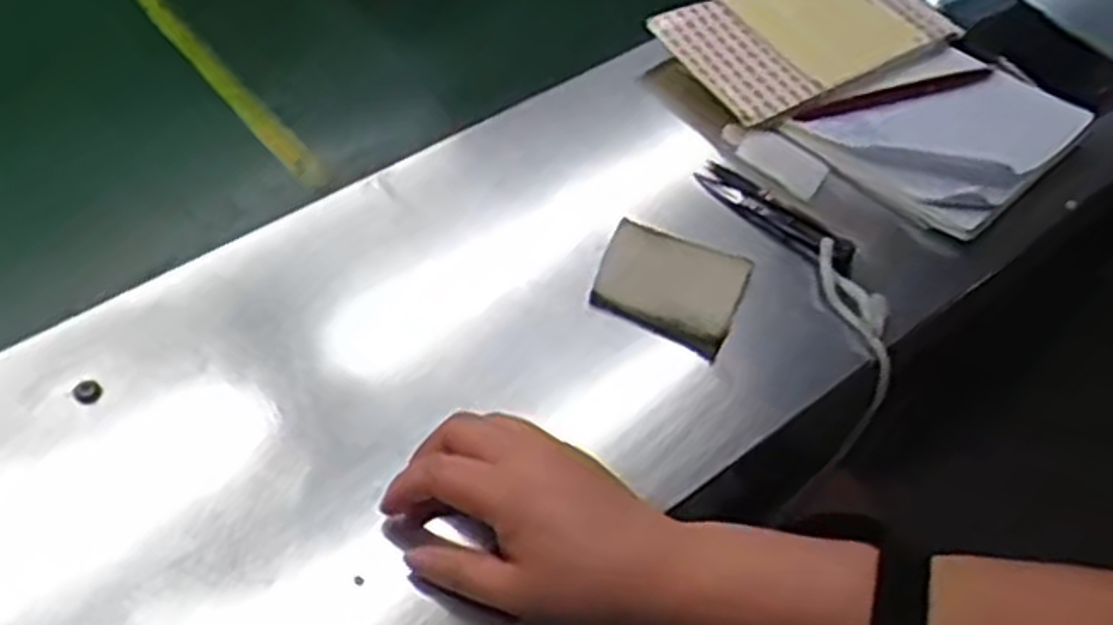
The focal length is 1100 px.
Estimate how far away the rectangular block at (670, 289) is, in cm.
59.0
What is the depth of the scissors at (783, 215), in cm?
62.7
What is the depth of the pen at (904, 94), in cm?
69.9
